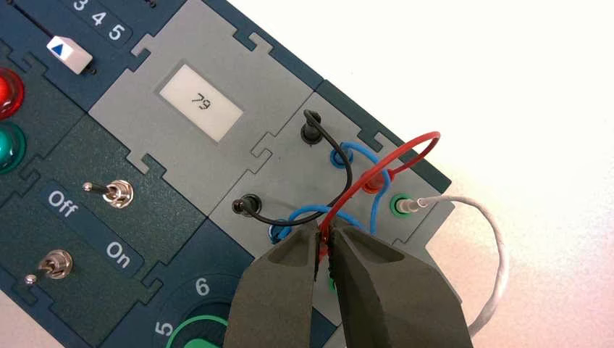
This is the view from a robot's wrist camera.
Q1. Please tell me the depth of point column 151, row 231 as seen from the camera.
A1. roughly 180 mm

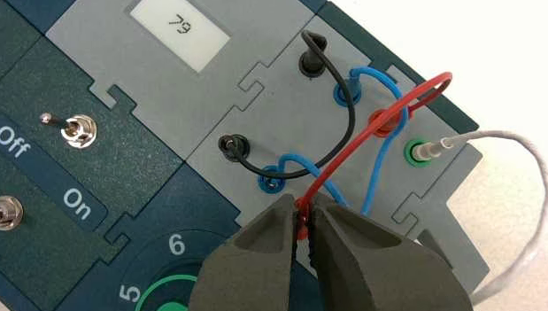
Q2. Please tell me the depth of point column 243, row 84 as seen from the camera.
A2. roughly 187 mm

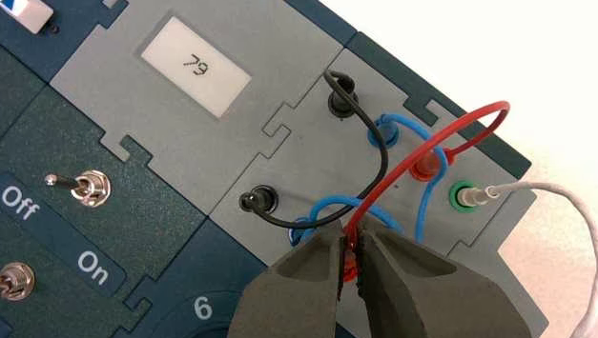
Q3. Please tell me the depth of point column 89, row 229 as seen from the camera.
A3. roughly 189 mm

